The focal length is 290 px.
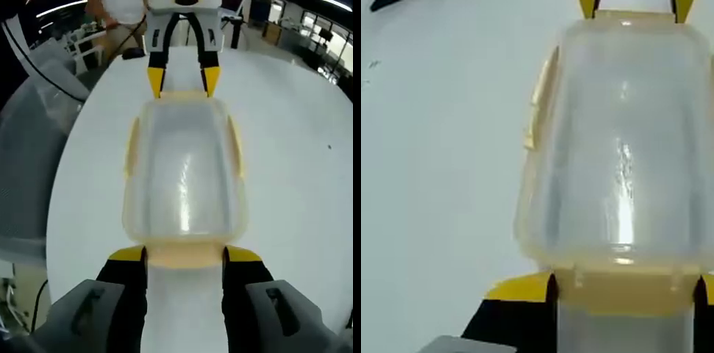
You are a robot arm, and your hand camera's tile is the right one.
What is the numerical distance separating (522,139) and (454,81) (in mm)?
119

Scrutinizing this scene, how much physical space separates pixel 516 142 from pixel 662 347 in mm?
190

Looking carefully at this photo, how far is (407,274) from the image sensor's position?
0.218 m

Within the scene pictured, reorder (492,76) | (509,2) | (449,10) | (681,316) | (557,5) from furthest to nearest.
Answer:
(449,10) → (509,2) → (557,5) → (492,76) → (681,316)

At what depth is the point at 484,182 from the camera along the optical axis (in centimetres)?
23.4

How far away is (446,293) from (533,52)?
0.242 metres

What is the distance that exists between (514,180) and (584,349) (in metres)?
0.134

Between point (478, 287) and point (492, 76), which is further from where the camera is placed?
point (492, 76)

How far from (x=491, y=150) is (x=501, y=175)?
2.7cm

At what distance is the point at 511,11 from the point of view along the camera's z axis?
1.105 feet

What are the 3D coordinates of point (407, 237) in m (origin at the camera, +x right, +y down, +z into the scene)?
(-0.116, 0.053, 0.232)

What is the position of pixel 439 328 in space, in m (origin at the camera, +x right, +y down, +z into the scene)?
(-0.084, 0.116, 0.194)

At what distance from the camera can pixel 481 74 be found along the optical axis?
0.290 meters

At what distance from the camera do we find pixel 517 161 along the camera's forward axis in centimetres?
23.5

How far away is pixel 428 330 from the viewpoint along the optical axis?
0.195 metres

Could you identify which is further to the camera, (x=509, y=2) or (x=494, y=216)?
(x=509, y=2)

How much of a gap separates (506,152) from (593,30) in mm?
118

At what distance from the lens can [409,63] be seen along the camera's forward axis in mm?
338

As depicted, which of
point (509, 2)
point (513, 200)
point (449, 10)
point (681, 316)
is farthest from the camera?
point (449, 10)

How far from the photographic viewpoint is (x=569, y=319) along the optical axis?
0.578 feet

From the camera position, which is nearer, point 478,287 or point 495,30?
point 478,287

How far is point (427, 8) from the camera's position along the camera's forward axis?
40.4 cm

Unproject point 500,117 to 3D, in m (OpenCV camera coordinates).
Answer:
(-0.036, -0.052, 0.259)
